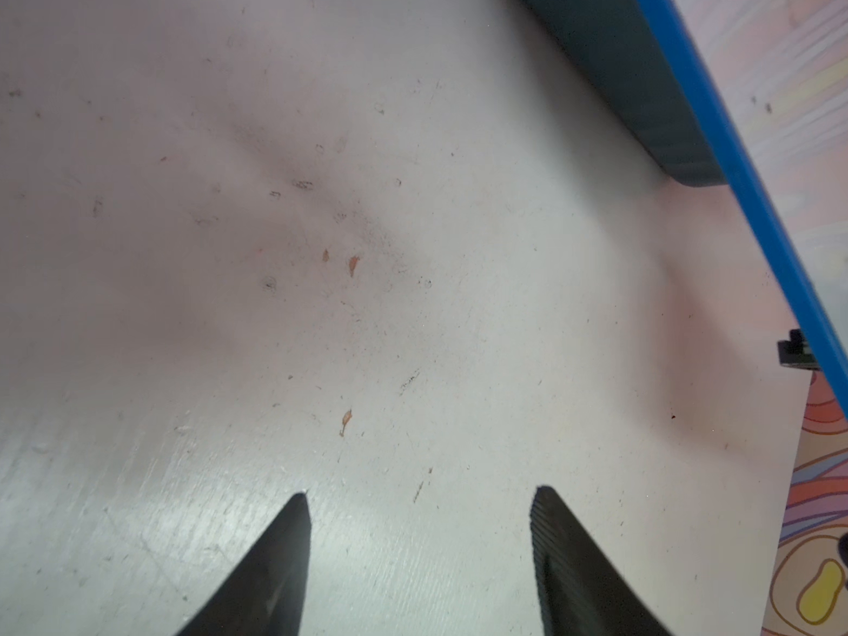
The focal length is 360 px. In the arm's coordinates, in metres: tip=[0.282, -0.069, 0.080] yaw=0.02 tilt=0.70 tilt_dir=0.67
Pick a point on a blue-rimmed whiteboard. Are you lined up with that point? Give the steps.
Blue-rimmed whiteboard: pixel (802, 71)
Spot straight below the gripper: (318, 433)
Offset right in the picture ~ 0.146 m
Offset up in the picture ~ 0.129 m
Picture right, in the arm's axes = (cos(yaw), sin(yaw)) = (cos(0.02), sin(0.02)) = (1.000, 0.020)
Picture up, in the arm's axes = (-sin(yaw), cos(yaw)) = (-0.020, 1.000)
Move = offset right * picture right + offset up * picture up = 0.146 * (1.000, 0.020) + 0.129 * (-0.020, 1.000) = (0.143, 0.132) m
Target = tip + move = (0.282, -0.069) + (0.143, 0.132) = (0.425, 0.063) m
Distance to move = sqrt(0.143**2 + 0.132**2) = 0.195 m
Lined up (within 0.02 m)? 0.195 >= 0.02, so no
